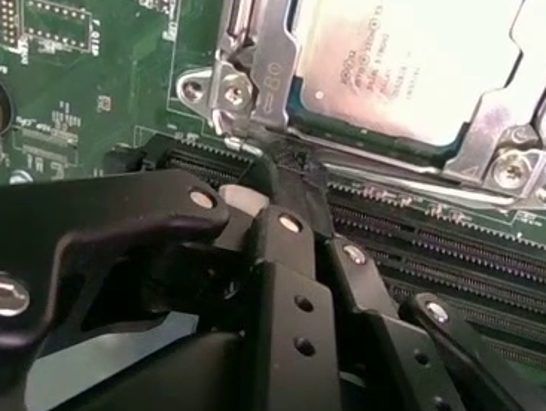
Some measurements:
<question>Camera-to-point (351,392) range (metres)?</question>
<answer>0.090 metres</answer>
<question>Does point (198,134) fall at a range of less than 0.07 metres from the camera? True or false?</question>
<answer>False</answer>
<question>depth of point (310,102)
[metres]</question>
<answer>0.143 metres</answer>
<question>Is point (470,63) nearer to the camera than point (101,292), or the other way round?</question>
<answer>Point (101,292)</answer>
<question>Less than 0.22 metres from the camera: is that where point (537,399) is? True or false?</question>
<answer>True</answer>
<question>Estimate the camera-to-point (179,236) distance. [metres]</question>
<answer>0.102 metres</answer>
